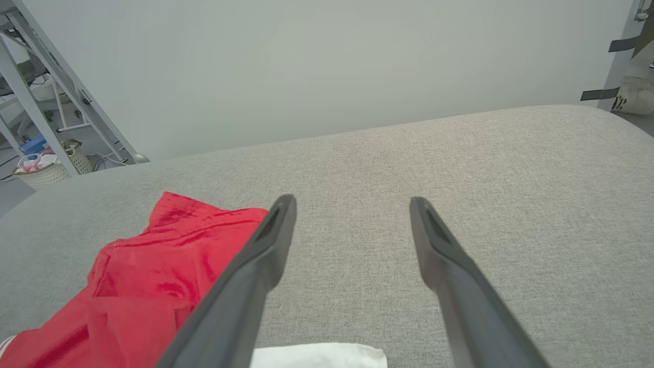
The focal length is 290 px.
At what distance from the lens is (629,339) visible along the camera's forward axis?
170 millimetres

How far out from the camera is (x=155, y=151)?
0.858 m

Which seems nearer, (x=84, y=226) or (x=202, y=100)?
(x=84, y=226)

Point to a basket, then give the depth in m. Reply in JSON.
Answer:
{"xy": [45, 170], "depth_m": 1.287}

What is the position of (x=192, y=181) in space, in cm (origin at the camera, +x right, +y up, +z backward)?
(-20.0, 0.4, -43.3)

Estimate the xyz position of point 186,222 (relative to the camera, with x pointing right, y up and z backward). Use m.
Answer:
(-0.153, -0.042, -0.321)

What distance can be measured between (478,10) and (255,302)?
0.577 metres

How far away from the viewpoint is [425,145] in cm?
37.9

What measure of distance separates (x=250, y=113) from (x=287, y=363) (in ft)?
1.975

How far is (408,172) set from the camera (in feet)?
1.108

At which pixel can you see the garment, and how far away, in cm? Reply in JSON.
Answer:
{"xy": [145, 271], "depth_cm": 28.3}

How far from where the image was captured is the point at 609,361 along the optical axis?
16.5 centimetres

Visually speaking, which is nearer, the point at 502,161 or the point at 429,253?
the point at 429,253

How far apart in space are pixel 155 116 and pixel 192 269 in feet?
2.071

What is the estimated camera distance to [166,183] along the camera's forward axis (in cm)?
44.5

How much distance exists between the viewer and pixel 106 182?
1.667 feet

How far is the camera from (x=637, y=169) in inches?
10.79

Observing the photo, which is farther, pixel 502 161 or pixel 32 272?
pixel 32 272

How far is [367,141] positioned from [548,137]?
235mm
